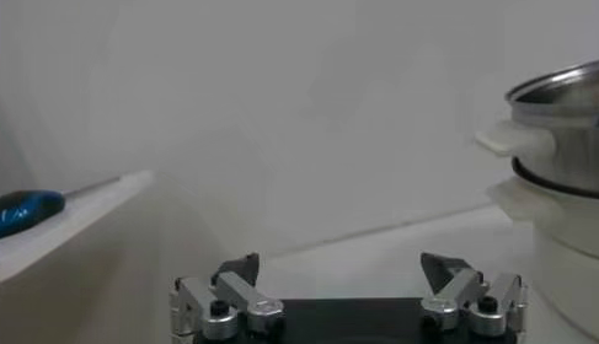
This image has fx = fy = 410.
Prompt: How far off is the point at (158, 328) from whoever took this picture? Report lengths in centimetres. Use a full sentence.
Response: Measured from the camera, the point at (158, 328) is 77 centimetres away.

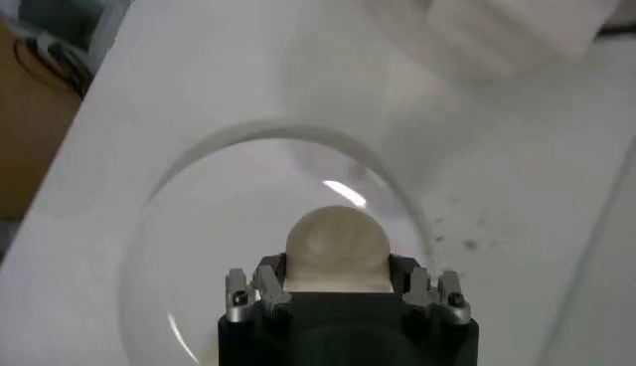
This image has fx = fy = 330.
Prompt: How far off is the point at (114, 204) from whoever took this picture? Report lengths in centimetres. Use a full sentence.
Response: Measured from the camera, the point at (114, 204) is 32 centimetres away.

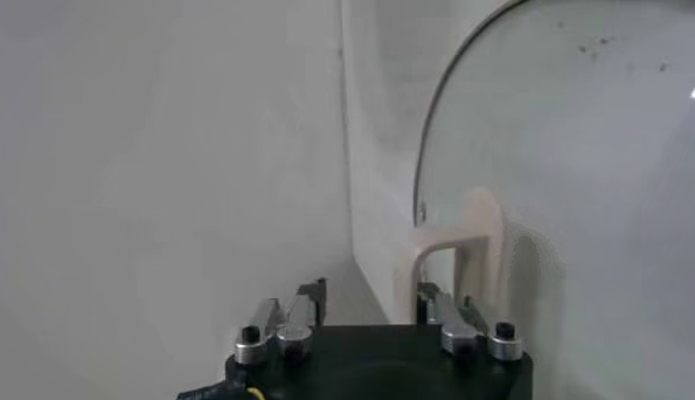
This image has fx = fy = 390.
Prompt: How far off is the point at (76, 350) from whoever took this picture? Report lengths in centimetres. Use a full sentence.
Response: Measured from the camera, the point at (76, 350) is 58 centimetres away.

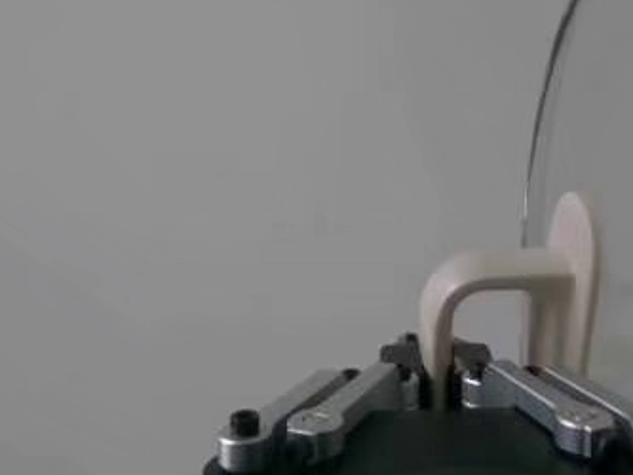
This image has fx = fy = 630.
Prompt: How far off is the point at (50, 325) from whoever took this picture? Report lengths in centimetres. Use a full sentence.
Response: Measured from the camera, the point at (50, 325) is 77 centimetres away.

